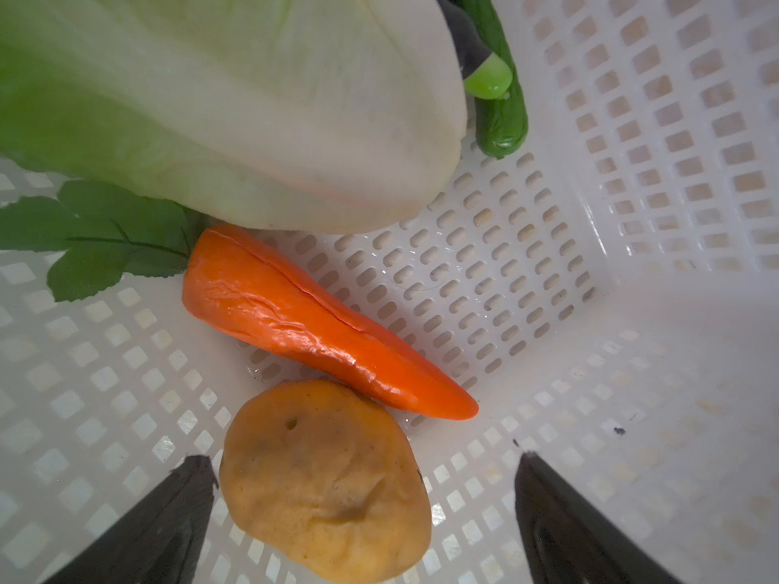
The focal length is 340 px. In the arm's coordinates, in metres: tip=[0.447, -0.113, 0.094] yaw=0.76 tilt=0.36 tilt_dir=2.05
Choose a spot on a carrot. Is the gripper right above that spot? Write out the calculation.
Carrot: pixel (321, 333)
Spot straight below the gripper: (346, 414)
Gap right in the picture: about -0.009 m
Gap up in the picture: about 0.028 m
Picture right, in the arm's axes = (cos(yaw), sin(yaw)) = (cos(0.76), sin(0.76)) = (0.725, 0.689)
Picture up, in the arm's axes = (-sin(yaw), cos(yaw)) = (-0.689, 0.725)
Move = gap right * picture right + gap up * picture up = -0.009 * (0.725, 0.689) + 0.028 * (-0.689, 0.725) = (-0.026, 0.014) m
New position = tip + move = (0.447, -0.113) + (-0.026, 0.014) = (0.421, -0.099) m
Length of the move = sqrt((-0.026)^2 + 0.014^2) = 0.030 m
Lined up (within 0.02 m)? 0.030 >= 0.02, so no
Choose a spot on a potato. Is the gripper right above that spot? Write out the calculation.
Potato: pixel (326, 483)
Spot straight below the gripper: (346, 414)
Gap right in the picture: about -0.009 m
Gap up in the picture: about -0.015 m
Picture right, in the arm's axes = (cos(yaw), sin(yaw)) = (cos(0.76), sin(0.76)) = (0.725, 0.689)
Picture up, in the arm's axes = (-sin(yaw), cos(yaw)) = (-0.689, 0.725)
Move = gap right * picture right + gap up * picture up = -0.009 * (0.725, 0.689) + (-0.015) * (-0.689, 0.725) = (0.004, -0.017) m
New position = tip + move = (0.447, -0.113) + (0.004, -0.017) = (0.451, -0.130) m
Length of the move = sqrt(0.004^2 + (-0.017)^2) = 0.017 m
Lined up (within 0.02 m)? 0.017 < 0.02, so yes
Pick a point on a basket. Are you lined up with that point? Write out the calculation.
Basket: pixel (653, 155)
Spot straight below the gripper: (346, 414)
Gap right in the picture: about 0.127 m
Gap up in the picture: about 0.094 m
Picture right, in the arm's axes = (cos(yaw), sin(yaw)) = (cos(0.76), sin(0.76)) = (0.725, 0.689)
Picture up, in the arm's axes = (-sin(yaw), cos(yaw)) = (-0.689, 0.725)
Move = gap right * picture right + gap up * picture up = 0.127 * (0.725, 0.689) + 0.094 * (-0.689, 0.725) = (0.027, 0.156) m
New position = tip + move = (0.447, -0.113) + (0.027, 0.156) = (0.474, 0.043) m
Length of the move = sqrt(0.027^2 + 0.156^2) = 0.158 m
Lined up (within 0.02 m)? 0.158 >= 0.02, so no
